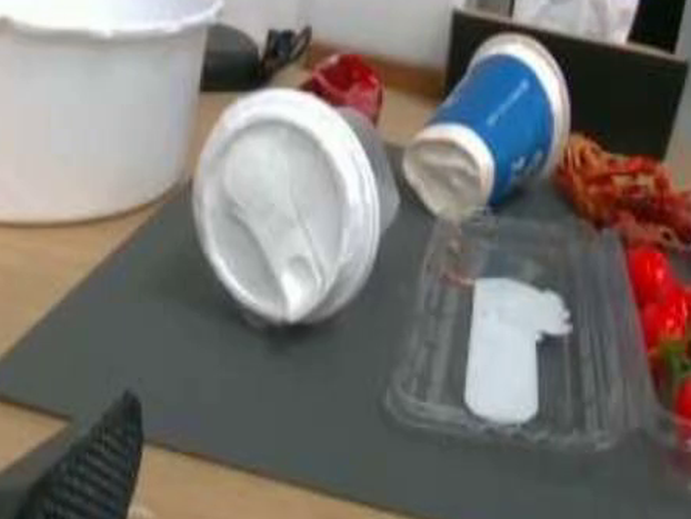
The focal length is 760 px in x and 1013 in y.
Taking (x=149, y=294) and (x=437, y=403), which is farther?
(x=149, y=294)

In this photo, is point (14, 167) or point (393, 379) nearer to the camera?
point (393, 379)

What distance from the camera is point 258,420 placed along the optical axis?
318 mm

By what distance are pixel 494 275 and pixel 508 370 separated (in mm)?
92

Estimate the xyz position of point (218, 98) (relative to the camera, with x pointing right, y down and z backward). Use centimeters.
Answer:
(-11.5, -10.9, -71.0)

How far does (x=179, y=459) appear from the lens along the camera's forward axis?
11.61 inches

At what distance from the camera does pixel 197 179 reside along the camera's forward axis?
1.209 ft

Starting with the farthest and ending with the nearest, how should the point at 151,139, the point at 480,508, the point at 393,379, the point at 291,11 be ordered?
the point at 291,11 > the point at 151,139 > the point at 393,379 > the point at 480,508

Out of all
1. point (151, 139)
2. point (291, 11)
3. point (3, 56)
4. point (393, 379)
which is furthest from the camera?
point (291, 11)

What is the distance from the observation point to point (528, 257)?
1.553 ft

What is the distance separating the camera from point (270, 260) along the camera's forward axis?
36.1 centimetres

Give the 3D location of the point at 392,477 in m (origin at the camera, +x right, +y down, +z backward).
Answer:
(0.019, 0.065, -0.298)

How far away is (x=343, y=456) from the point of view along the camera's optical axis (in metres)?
0.305

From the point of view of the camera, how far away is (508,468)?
1.021 ft

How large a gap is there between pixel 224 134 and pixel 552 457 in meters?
0.184

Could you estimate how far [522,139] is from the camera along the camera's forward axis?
1.744ft

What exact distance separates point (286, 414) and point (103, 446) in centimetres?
22.1

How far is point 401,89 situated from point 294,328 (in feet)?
1.576

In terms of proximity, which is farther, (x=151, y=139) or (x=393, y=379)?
(x=151, y=139)

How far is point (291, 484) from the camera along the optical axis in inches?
11.40

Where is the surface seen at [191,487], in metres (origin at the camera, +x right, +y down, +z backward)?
(-0.057, 0.064, -0.283)

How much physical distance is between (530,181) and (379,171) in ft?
0.598

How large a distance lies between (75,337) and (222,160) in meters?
0.091
